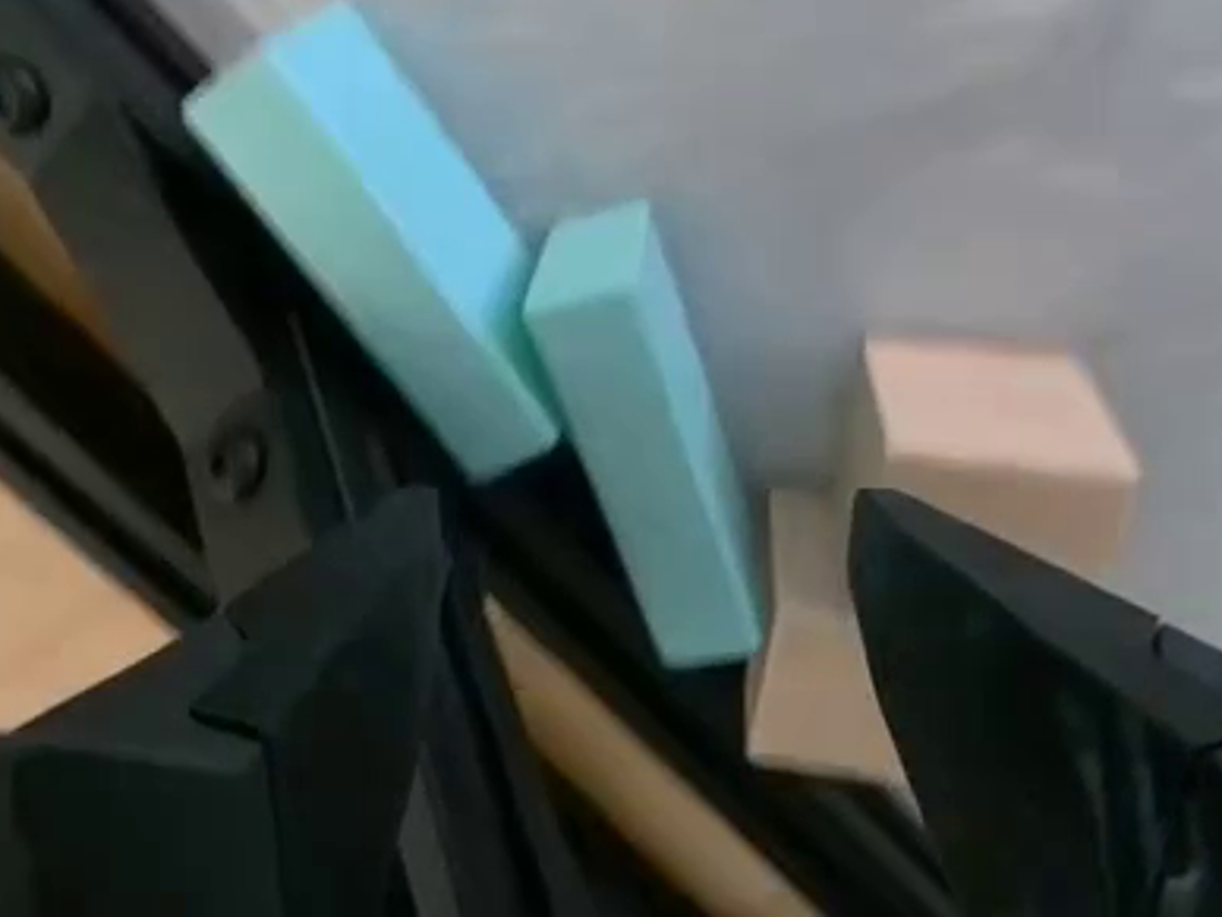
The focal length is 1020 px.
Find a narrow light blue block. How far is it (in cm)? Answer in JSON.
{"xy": [313, 124], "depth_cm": 12.0}
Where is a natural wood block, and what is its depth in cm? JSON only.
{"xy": [987, 433], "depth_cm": 13.3}
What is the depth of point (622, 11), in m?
0.14
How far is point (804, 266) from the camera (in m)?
0.15
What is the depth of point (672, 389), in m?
0.13
